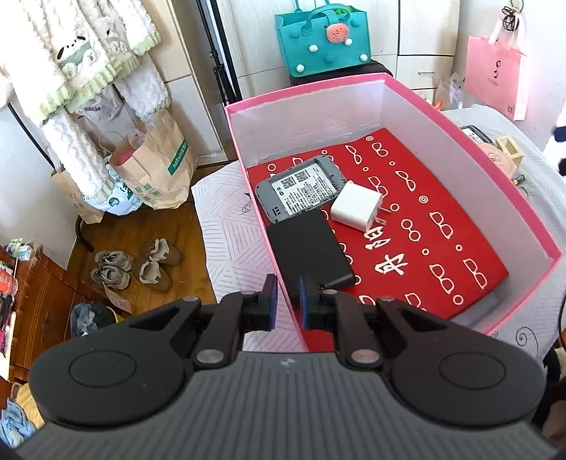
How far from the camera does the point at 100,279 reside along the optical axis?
982mm

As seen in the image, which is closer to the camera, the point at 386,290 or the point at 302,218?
the point at 386,290

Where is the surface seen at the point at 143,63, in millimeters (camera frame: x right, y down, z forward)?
(-564, -629, 796)

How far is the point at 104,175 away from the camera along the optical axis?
2.257ft

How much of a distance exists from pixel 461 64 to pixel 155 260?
1.71m

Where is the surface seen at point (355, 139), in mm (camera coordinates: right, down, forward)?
(96, -112, 342)

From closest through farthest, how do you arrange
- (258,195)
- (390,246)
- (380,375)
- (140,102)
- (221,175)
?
(380,375) → (390,246) → (258,195) → (221,175) → (140,102)

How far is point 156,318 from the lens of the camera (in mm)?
75

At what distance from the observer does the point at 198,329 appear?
0.08 meters

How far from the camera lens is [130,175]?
859 millimetres

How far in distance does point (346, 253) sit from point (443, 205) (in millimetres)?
118

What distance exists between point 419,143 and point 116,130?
134.7 cm

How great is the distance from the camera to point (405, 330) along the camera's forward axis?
0.223 ft

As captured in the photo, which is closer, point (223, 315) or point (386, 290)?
point (223, 315)

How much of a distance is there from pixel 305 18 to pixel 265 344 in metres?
0.97

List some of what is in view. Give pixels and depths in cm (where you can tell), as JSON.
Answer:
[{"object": "white plug charger", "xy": [356, 207], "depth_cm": 25.7}, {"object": "pink paper bag", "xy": [495, 71]}, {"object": "black flat pack", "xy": [310, 253], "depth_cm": 24.3}, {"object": "pink box", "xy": [495, 170], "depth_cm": 17.3}]

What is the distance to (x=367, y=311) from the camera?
0.09 metres

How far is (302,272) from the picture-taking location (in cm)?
23.2
